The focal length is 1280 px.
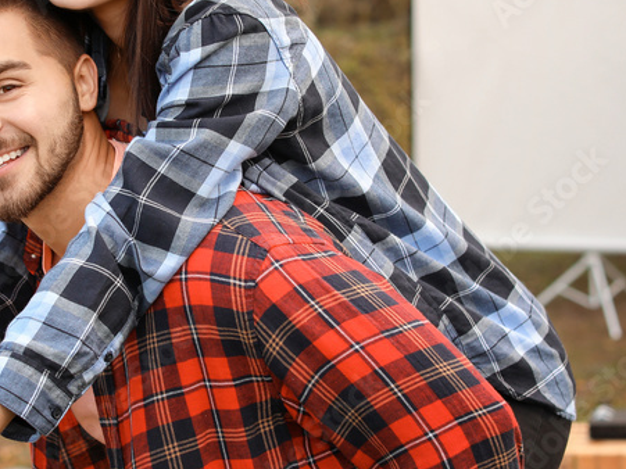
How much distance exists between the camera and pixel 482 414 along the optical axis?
158 centimetres

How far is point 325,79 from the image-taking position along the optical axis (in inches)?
71.8

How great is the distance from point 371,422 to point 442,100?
22.6ft

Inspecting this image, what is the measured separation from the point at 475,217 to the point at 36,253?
660cm

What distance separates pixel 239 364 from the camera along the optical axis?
1.64 m

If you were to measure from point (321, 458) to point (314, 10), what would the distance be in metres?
10.9

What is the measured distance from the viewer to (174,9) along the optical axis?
6.23ft

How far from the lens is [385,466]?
1.58 meters

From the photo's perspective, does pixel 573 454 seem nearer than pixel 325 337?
No

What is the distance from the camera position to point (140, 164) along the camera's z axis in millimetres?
1651

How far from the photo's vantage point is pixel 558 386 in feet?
6.41

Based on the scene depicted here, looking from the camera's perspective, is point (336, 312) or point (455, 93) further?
point (455, 93)

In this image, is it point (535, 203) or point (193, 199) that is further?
point (535, 203)

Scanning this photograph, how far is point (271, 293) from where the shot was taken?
5.14ft

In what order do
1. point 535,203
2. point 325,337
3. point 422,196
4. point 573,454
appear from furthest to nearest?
1. point 535,203
2. point 573,454
3. point 422,196
4. point 325,337

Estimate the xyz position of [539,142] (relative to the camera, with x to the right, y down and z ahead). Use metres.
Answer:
(1.42, -0.58, 8.25)

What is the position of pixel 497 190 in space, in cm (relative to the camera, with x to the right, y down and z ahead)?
(117, -28, 831)

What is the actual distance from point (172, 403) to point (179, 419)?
23 millimetres

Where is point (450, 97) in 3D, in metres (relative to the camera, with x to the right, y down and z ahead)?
(0.87, -0.88, 8.31)

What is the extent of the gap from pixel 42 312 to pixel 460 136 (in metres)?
6.89

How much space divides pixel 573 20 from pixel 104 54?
6525 mm

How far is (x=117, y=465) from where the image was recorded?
171 cm

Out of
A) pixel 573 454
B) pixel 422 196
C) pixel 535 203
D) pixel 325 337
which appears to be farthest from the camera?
pixel 535 203
